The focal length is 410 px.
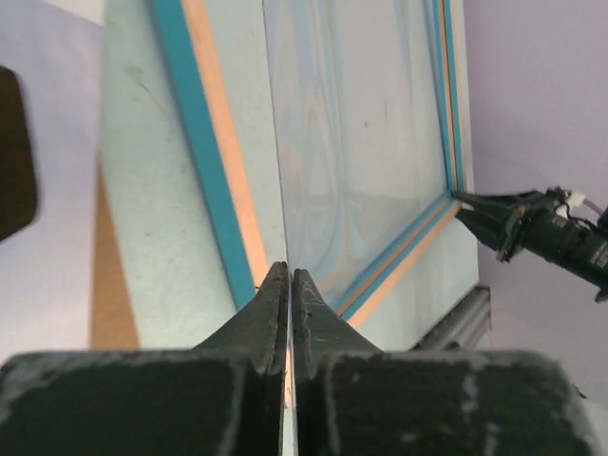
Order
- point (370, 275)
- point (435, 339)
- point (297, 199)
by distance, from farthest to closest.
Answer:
point (435, 339), point (370, 275), point (297, 199)

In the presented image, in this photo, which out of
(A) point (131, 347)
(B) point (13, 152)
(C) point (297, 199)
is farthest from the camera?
(C) point (297, 199)

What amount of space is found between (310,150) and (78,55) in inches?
6.95

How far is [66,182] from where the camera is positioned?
168 millimetres

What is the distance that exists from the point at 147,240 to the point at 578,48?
2.252 feet

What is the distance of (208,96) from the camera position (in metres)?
0.22

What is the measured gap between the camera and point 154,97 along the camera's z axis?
206mm

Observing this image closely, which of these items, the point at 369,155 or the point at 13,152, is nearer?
the point at 13,152

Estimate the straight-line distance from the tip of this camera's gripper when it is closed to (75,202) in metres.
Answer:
0.10

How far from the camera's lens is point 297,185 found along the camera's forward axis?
0.30 m

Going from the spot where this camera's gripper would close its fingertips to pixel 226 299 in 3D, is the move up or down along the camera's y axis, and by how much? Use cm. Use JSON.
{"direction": "down", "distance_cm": 2.5}

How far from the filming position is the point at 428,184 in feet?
1.70

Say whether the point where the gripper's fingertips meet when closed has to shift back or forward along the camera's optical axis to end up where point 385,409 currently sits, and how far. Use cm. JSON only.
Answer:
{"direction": "back", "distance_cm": 11.8}

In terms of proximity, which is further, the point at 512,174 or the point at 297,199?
the point at 512,174

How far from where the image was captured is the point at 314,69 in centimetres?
32.0

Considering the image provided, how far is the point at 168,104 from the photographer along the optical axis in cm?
21.3

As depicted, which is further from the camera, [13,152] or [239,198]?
[239,198]

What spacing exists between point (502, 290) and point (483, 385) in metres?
0.79

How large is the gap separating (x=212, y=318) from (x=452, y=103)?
485mm

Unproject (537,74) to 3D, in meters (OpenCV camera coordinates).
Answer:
(0.366, -0.241, 0.641)

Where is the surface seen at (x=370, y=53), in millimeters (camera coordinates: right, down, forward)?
(63, -168, 393)

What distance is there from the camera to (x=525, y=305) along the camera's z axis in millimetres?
715

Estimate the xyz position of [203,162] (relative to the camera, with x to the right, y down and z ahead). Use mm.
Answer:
(-55, -36, 224)

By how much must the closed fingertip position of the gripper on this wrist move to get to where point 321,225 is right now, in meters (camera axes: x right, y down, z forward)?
(0.017, -0.020, 0.177)

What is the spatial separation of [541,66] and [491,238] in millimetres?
313

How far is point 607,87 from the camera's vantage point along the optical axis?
0.59 meters

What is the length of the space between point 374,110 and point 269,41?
0.509ft
